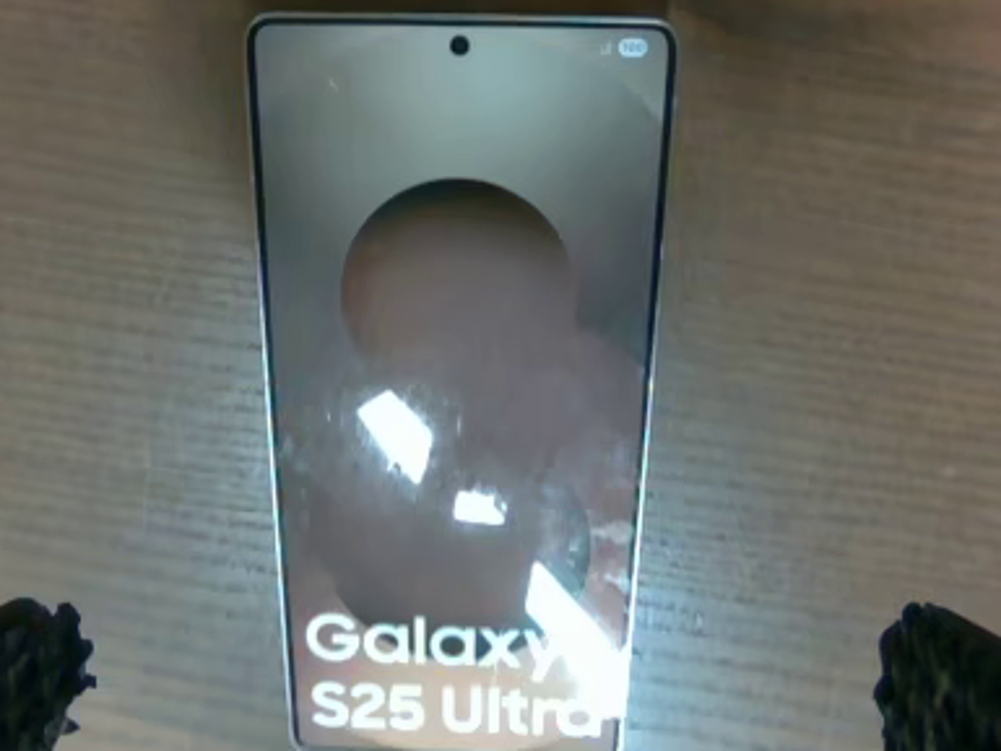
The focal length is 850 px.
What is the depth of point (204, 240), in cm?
17.0
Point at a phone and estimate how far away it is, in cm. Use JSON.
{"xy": [461, 133], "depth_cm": 15.5}
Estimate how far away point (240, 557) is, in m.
0.19
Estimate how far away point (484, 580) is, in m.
0.18
